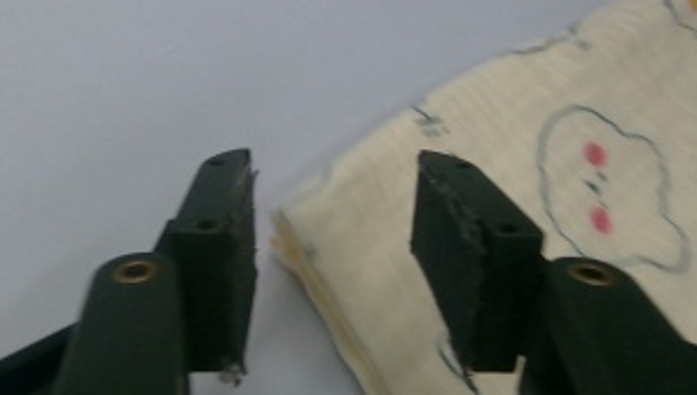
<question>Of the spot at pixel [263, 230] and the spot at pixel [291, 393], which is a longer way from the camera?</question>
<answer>the spot at pixel [263, 230]</answer>
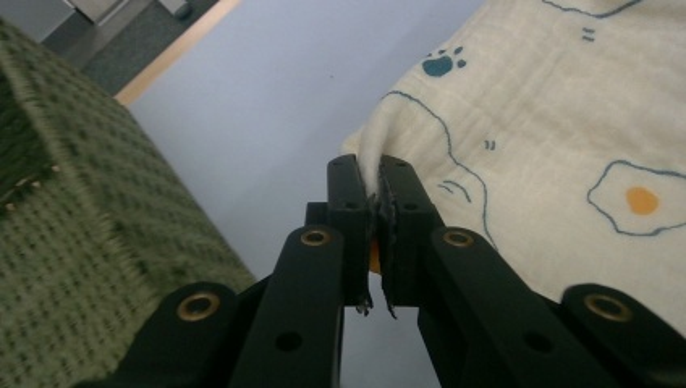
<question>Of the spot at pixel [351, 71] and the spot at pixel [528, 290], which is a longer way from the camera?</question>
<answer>the spot at pixel [351, 71]</answer>
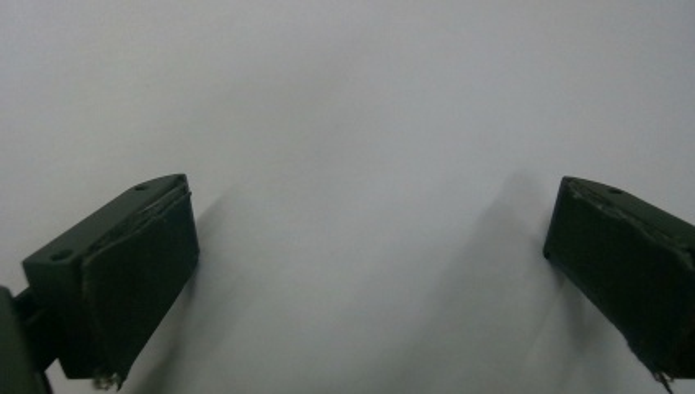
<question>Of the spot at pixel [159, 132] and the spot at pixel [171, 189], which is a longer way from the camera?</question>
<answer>the spot at pixel [159, 132]</answer>
